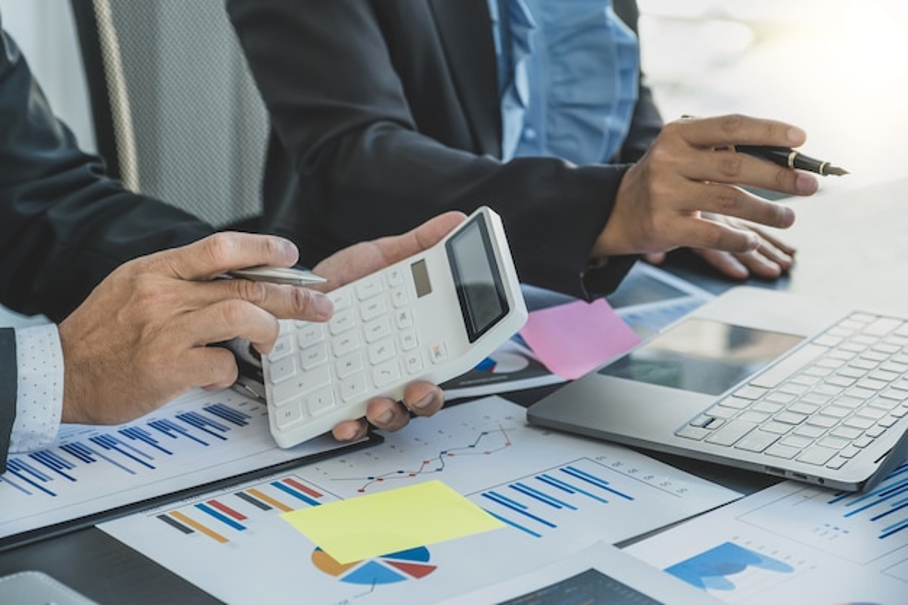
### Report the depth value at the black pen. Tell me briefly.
The camera is 1.16 metres from the black pen.

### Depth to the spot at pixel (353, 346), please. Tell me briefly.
1.12 metres or so.

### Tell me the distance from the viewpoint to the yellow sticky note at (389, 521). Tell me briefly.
Its depth is about 1.00 metres.

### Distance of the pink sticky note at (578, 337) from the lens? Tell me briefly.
Approximately 1.30 metres.

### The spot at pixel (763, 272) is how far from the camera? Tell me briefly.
1.48 metres or so.

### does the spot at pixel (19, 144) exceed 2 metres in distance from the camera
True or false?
False.

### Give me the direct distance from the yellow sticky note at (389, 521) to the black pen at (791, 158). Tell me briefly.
That's roughly 0.37 metres.

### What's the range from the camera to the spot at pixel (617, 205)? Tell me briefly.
Roughly 1.29 metres.

